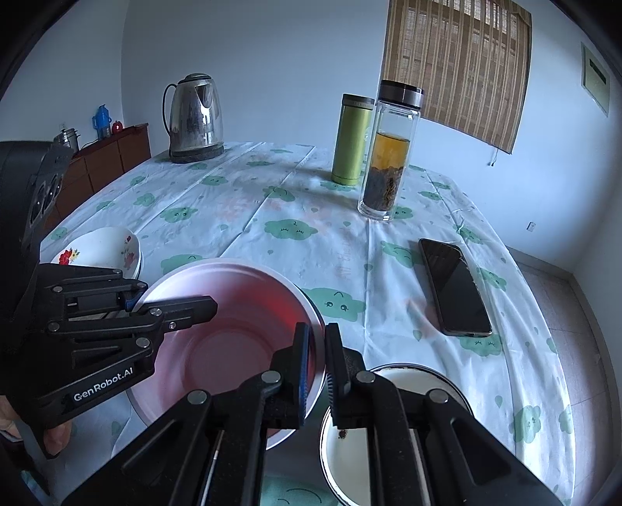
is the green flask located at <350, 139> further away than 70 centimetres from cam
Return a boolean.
False
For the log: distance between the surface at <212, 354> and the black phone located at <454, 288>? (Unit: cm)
Approx. 27.2 centimetres
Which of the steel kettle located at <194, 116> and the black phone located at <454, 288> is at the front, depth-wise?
The black phone
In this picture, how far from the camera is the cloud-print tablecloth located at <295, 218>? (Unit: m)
Approx. 0.345 metres
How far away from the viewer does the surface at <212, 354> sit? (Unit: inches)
Approx. 6.1 inches
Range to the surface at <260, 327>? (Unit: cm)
Approx. 16.2 centimetres
